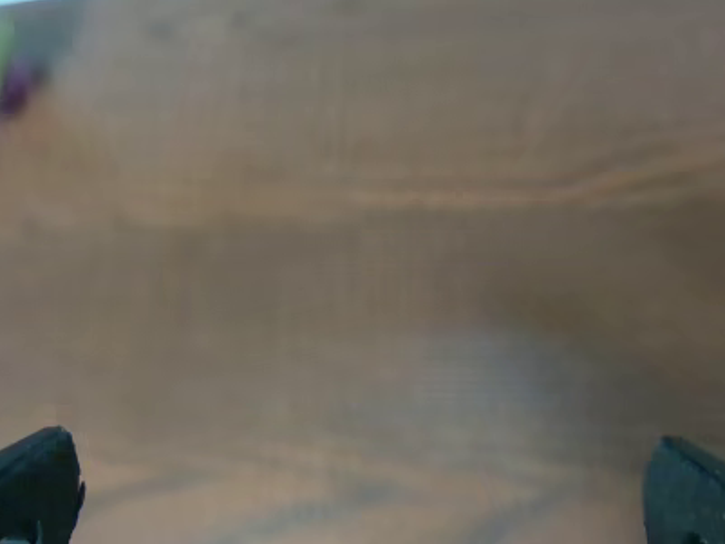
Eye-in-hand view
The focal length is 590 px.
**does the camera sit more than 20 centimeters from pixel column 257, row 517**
yep

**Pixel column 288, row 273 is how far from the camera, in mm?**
Pixel column 288, row 273 sits 392 millimeters from the camera.

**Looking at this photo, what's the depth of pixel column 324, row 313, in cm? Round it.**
Pixel column 324, row 313 is at a depth of 37 centimeters.

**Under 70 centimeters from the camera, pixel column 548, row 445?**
yep

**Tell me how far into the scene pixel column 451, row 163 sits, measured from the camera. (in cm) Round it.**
Pixel column 451, row 163 has a depth from the camera of 41 centimeters.

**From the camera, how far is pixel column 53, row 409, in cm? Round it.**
The depth of pixel column 53, row 409 is 37 centimeters.

